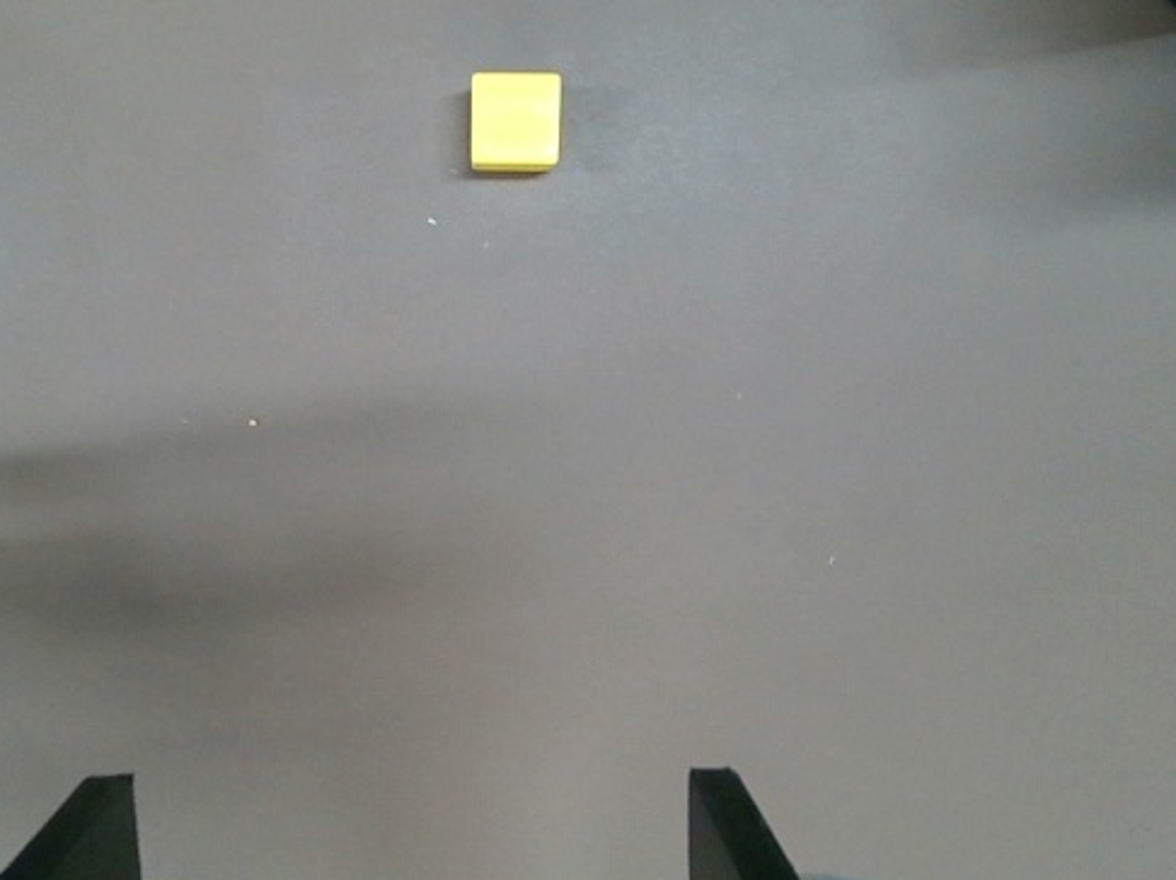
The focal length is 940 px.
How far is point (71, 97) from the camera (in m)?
0.570
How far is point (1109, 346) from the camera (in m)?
0.589
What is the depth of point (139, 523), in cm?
62.1
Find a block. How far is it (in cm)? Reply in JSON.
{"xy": [516, 122], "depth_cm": 52.5}
